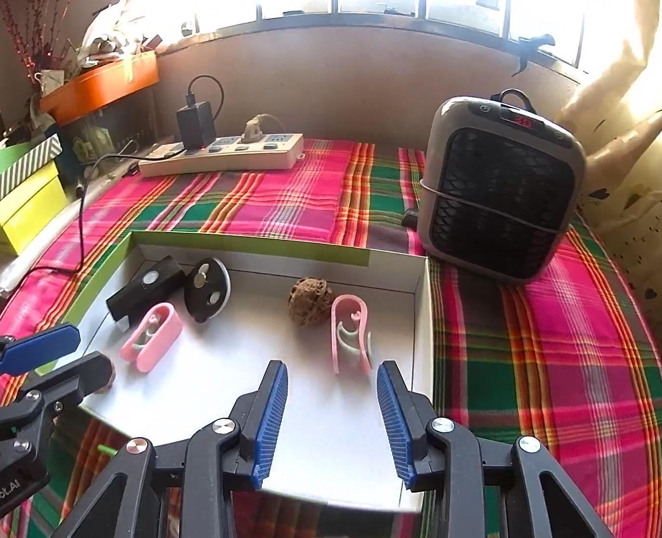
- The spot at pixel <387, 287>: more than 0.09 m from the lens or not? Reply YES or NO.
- YES
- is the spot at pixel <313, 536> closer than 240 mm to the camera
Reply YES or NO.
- YES
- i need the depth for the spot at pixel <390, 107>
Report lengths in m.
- The depth is 0.433 m.
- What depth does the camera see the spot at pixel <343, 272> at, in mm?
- 202 mm from the camera.
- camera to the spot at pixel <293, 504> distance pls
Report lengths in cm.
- Somewhere near 11.0 cm.
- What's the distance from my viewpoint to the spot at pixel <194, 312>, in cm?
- Roughly 18.4 cm from the viewpoint.
